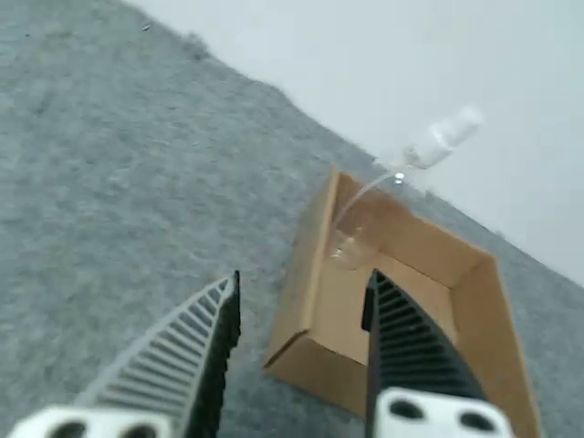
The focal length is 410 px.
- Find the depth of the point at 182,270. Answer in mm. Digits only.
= 250
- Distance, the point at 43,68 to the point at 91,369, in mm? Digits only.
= 235
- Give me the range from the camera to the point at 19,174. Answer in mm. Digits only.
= 247
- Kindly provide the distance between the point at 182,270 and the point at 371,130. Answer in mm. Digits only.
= 320
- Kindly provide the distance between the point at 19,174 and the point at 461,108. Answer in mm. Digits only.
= 403
